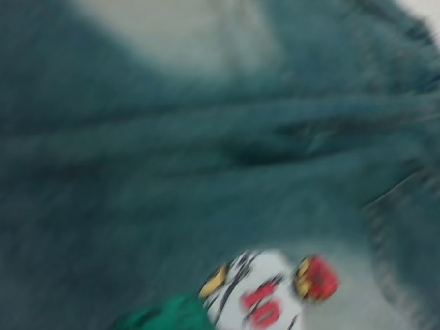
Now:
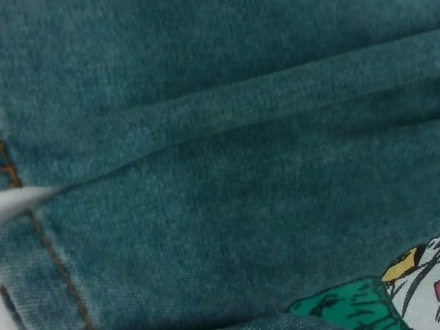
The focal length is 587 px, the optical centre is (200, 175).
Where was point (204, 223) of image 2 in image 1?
[49, 244]
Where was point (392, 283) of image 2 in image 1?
[207, 297]
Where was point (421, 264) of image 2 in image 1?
[228, 280]
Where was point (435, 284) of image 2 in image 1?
[241, 297]
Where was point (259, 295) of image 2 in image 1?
[99, 306]
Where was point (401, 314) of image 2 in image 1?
[213, 323]
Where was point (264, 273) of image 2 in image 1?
[103, 287]
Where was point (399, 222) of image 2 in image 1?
[209, 247]
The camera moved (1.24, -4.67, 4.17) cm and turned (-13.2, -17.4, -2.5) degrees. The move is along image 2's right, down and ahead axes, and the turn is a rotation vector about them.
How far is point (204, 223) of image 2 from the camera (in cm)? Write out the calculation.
In image 1: (49, 244)
Lens distortion: small
Without the rotation = (49, 244) rotated by (13.2, 17.4, 2.5) degrees = (231, 105)
Parallax in y = 105 - 223 = -118 px
Pixels from centre = 105 - 175 = -70 px
Depth = (focal length * move down - pixels from centre * move ahead) / parallax = (587 * (-4.67) - (-70) * 4.17) / (-118) = (-2741.29 - (-291.9)) / (-118) = -2449.39 / (-118) = 20.8 cm
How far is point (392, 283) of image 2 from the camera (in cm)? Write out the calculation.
In image 1: (207, 297)
Lens distortion: small
Without the rotation = (207, 297) rotated by (13.2, 17.4, 2.5) degrees = (388, 166)
Parallax in y = 166 - 283 = -117 px
Pixels from centre = 166 - 175 = -9 px
Depth = (focal length * move down - pixels from centre * move ahead) / parallax = (587 * (-4.67) - (-9) * 4.17) / (-117) = (-2741.29 - (-37.53)) / (-117) = -2703.76 / (-117) = 23.1 cm
